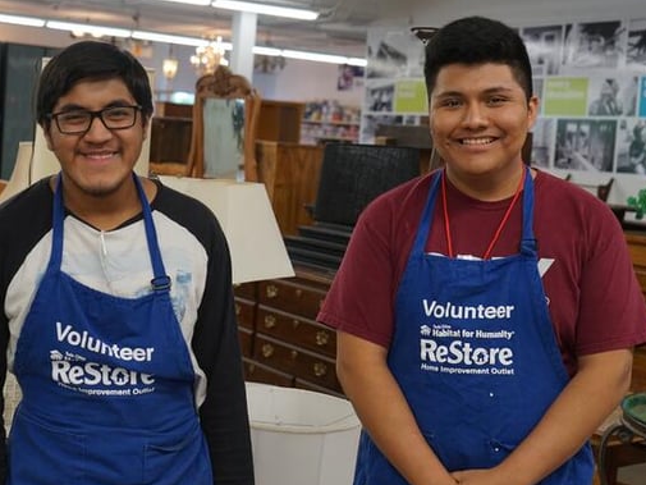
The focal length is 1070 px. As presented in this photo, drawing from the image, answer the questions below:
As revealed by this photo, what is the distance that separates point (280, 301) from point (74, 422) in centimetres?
367

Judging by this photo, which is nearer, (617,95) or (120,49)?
(120,49)

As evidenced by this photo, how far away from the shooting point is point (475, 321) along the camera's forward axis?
1804 millimetres

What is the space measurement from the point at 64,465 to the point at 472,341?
0.70 metres

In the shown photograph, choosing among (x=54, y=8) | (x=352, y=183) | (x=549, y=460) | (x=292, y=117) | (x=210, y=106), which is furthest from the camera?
(x=54, y=8)

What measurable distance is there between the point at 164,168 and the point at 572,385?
6.39 metres

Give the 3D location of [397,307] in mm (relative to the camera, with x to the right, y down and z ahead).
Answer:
(129, 113, 1856)

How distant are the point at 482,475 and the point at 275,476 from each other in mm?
927

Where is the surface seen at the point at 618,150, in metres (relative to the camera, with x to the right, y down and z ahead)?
(3.28, -1.03, 11.94)

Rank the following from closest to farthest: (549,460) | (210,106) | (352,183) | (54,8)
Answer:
(549,460) → (352,183) → (210,106) → (54,8)

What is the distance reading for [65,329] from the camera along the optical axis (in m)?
1.70

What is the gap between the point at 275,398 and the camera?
302 centimetres

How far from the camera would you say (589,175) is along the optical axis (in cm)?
1223

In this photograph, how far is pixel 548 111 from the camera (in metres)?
12.7

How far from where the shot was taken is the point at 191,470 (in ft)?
5.91

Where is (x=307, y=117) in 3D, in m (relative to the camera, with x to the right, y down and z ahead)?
(-0.34, -2.78, 23.59)

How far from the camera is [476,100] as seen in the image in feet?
5.92

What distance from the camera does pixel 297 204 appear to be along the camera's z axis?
25.1 ft

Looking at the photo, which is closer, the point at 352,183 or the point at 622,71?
the point at 352,183

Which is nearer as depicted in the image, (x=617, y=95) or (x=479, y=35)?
(x=479, y=35)

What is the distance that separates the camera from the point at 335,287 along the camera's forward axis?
1926mm

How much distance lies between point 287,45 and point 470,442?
21.3m

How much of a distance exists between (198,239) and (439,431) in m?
0.52
